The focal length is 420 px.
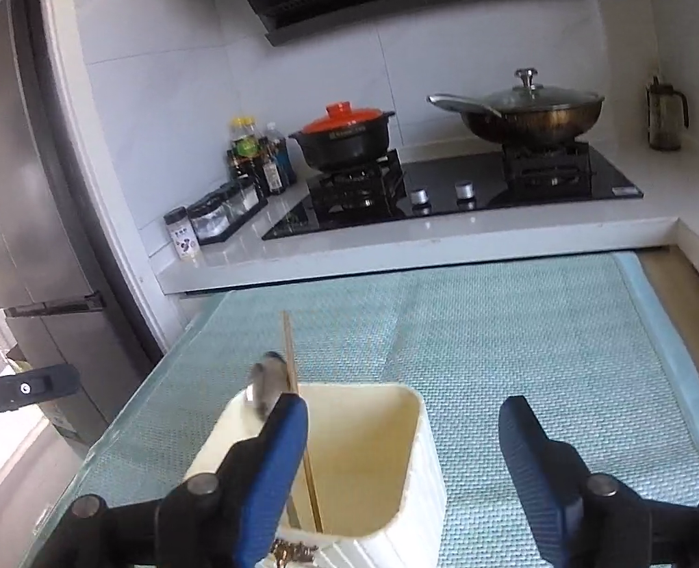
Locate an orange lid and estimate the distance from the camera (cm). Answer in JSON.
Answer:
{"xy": [336, 119], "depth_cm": 89.3}

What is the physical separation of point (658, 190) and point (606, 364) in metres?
0.444

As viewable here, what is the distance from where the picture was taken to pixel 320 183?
966mm

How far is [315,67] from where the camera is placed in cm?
112.9

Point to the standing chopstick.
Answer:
[311,484]

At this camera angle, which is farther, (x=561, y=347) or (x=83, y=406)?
(x=83, y=406)

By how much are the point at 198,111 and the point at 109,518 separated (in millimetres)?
1181

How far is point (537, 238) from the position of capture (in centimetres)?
61.4

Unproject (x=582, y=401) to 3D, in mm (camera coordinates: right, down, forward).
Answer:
(238, 123, 375)

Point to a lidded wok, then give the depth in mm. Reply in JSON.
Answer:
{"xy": [534, 111], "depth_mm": 675}

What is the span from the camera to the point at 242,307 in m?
0.765

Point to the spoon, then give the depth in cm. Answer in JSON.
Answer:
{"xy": [263, 385], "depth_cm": 34.5}

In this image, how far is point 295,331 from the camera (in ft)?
2.126

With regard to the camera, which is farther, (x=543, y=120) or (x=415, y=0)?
(x=415, y=0)

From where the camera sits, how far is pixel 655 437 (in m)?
0.302

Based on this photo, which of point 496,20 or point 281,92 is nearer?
point 496,20

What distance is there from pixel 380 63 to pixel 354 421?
3.462ft

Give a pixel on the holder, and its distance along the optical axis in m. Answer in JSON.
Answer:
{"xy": [366, 501], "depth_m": 0.339}

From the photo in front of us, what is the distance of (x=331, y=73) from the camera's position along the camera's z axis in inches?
44.38

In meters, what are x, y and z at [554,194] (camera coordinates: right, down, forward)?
(0.375, -0.168, 0.700)

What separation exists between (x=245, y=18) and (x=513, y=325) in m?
1.191

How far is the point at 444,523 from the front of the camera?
311 mm
